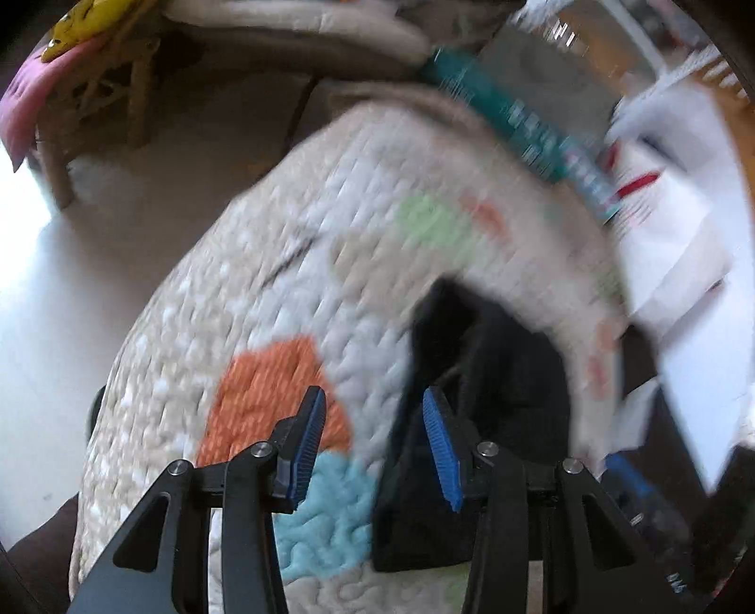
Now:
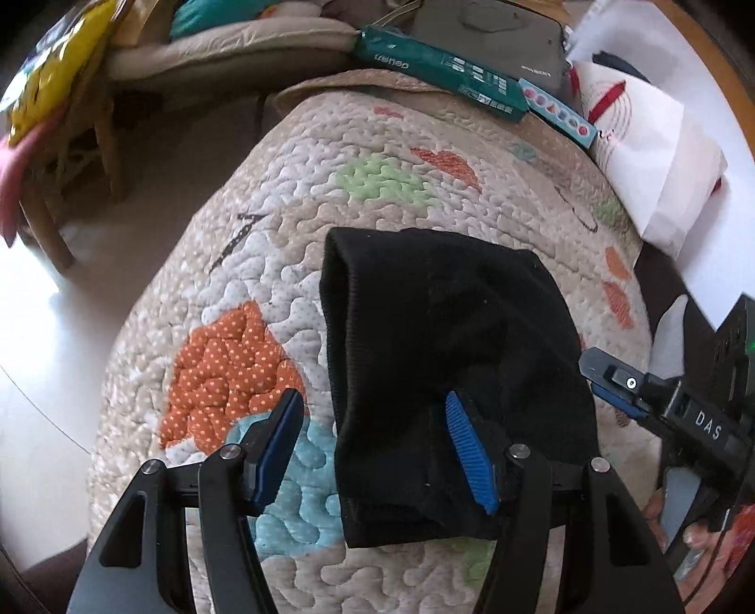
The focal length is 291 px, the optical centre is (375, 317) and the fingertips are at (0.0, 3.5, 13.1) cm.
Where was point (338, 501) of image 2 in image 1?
[367, 530]
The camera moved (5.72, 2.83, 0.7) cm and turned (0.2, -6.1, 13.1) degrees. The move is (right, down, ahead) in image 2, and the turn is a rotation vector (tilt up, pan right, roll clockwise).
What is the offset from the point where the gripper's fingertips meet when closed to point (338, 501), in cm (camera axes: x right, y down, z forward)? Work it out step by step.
Match in image 1: (367, 530)
Lens distortion: too large to triangulate
Depth ≈ 12.8 cm
Right of the camera ≈ -1.9 cm
Down from the camera ≈ 9.6 cm
From the fingertips = (right, down, depth) - fingertips = (-1.9, 9.6, 12.8) - (0.0, 3.5, 13.1) = (-1.9, 6.1, -0.3) cm
If I closed now, would that point be between the fingertips? no
